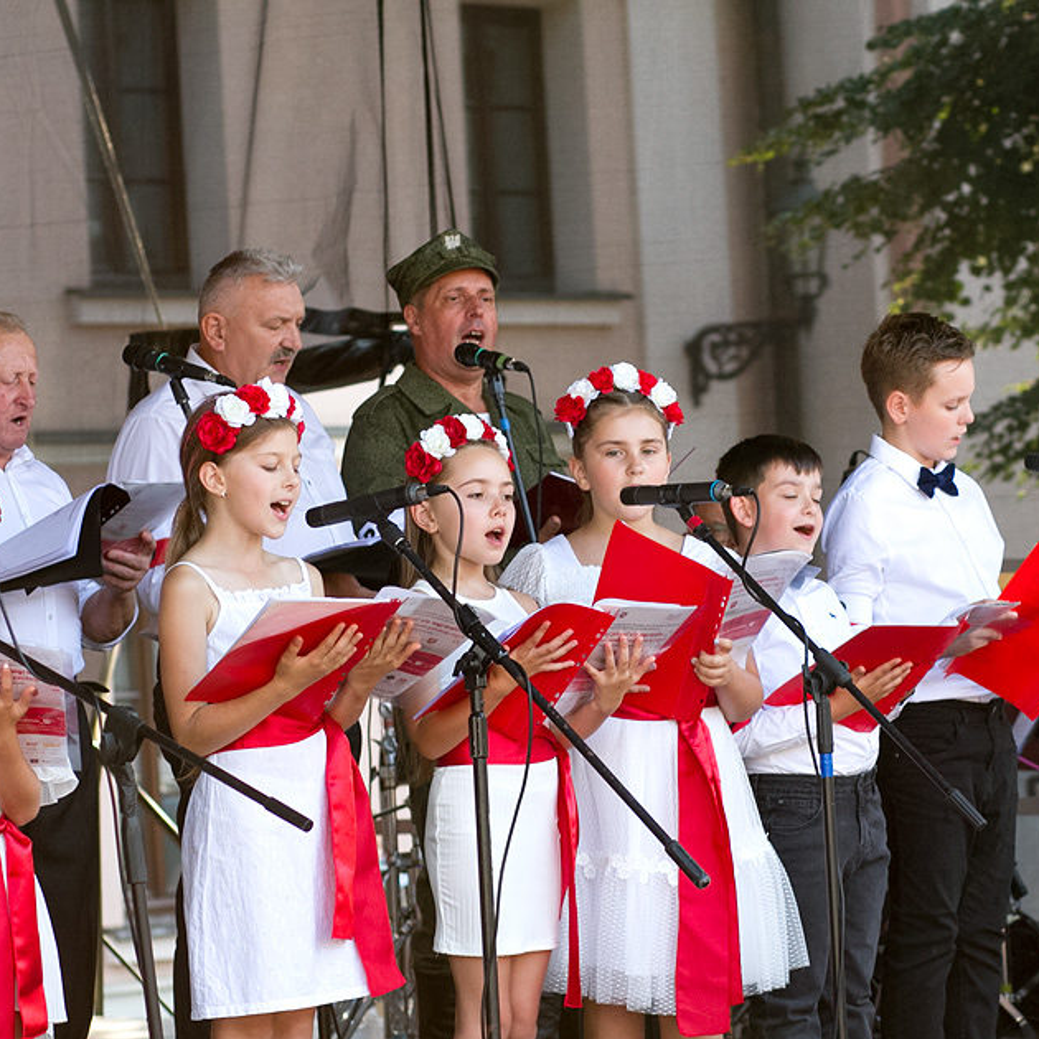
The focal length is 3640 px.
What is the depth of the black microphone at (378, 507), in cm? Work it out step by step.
Opposite edges: (309, 526), (450, 490)
Physical size across the view ≈ 22.7 cm
Apparent size = sqrt((450 - 309)^2 + (526 - 490)^2) = 146 px
Depth = focal length * physical size / apparent size = 3640 * 22.7 / 146 = 565.9 cm
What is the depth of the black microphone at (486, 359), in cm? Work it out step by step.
Opposite edges: (455, 348), (529, 373)
Physical size across the view ≈ 17.7 cm
Apparent size = sqrt((529 - 455)^2 + (373 - 348)^2) = 78 px
Depth = focal length * physical size / apparent size = 3640 * 17.7 / 78 = 826.0 cm
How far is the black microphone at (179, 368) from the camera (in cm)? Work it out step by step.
Opposite edges: (122, 351), (234, 388)
Physical size across the view ≈ 25.2 cm
Apparent size = sqrt((234 - 122)^2 + (388 - 351)^2) = 118 px
Depth = focal length * physical size / apparent size = 3640 * 25.2 / 118 = 777.4 cm
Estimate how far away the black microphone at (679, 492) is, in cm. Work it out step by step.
Opposite edges: (619, 498), (751, 488)
Physical size across the view ≈ 21.9 cm
Apparent size = sqrt((751 - 619)^2 + (498 - 488)^2) = 132 px
Depth = focal length * physical size / apparent size = 3640 * 21.9 / 132 = 603.9 cm
